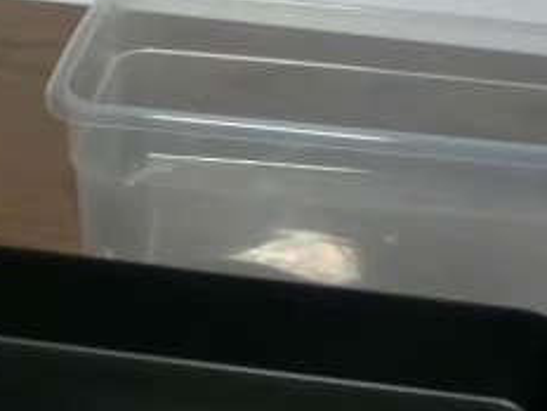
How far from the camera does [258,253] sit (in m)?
0.330

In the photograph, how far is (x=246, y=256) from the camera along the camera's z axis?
330 millimetres

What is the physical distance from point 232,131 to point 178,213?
0.049 metres

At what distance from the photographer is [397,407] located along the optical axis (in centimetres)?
30.7

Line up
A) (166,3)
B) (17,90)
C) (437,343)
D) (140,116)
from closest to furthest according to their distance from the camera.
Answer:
(140,116) < (437,343) < (166,3) < (17,90)

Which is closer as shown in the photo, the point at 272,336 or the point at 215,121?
the point at 215,121

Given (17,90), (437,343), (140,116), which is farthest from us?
(17,90)

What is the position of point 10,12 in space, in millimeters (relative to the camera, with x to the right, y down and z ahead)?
(-205, -149, 579)

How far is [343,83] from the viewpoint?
405mm

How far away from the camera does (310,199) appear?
0.308 meters

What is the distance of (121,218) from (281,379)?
3.63 inches

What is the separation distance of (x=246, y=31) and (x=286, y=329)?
16.1 cm

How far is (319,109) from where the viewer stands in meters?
0.414

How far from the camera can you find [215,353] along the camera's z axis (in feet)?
1.026

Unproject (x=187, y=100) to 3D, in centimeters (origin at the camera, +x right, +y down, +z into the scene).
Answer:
(-4.7, -5.7, 41.1)

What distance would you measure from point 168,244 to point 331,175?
3.05 inches

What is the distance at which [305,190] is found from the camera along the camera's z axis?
11.97 inches

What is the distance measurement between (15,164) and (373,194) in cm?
21.5

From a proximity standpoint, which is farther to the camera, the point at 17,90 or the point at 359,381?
the point at 17,90

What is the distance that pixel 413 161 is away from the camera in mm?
293

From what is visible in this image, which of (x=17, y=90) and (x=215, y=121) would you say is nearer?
(x=215, y=121)

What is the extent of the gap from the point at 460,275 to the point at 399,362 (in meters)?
0.050

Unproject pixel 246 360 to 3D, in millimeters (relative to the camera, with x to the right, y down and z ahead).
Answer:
(-11, 61, 313)
